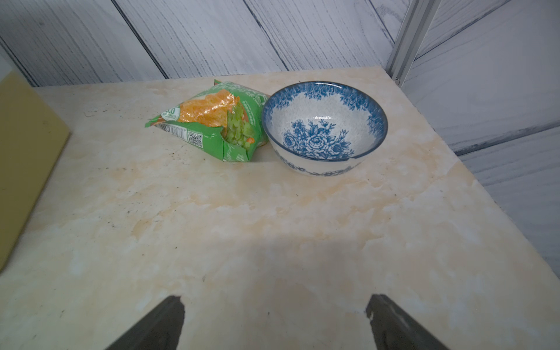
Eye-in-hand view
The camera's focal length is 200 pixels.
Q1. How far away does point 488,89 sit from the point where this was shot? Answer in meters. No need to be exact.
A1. 0.25 meters.

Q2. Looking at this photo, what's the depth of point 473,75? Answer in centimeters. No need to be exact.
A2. 26 centimeters.

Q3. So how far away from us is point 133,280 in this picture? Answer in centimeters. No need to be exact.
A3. 16 centimeters.

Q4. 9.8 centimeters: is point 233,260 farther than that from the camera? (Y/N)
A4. Y.

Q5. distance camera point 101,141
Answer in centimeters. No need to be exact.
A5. 25 centimeters.

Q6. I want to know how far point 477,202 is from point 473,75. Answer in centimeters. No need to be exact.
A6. 18 centimeters.

